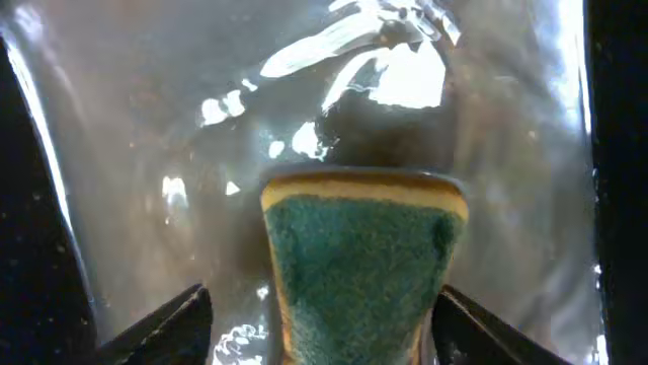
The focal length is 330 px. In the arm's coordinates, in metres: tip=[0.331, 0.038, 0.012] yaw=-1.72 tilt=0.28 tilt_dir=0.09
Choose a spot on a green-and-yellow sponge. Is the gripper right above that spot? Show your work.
Green-and-yellow sponge: pixel (365, 265)
Where the gripper would land: (320, 302)
Error right in the image ≈ 0.012 m
Error up in the image ≈ 0.014 m
Image right, in the arm's axes = (cos(yaw), sin(yaw)) = (cos(-1.72), sin(-1.72)) = (-0.149, -0.989)
Image up, in the arm's axes = (-sin(yaw), cos(yaw)) = (0.989, -0.149)
Move = error right · image right + error up · image up = 0.012 · (-0.149, -0.989) + 0.014 · (0.989, -0.149) = (0.012, -0.014) m
Goal = tip + move = (0.331, 0.038) + (0.012, -0.014) = (0.343, 0.024) m
Distance to move = √(0.012² + (-0.014)²) = 0.018 m
Lined up (within 0.02 m)? 0.018 < 0.02, so yes
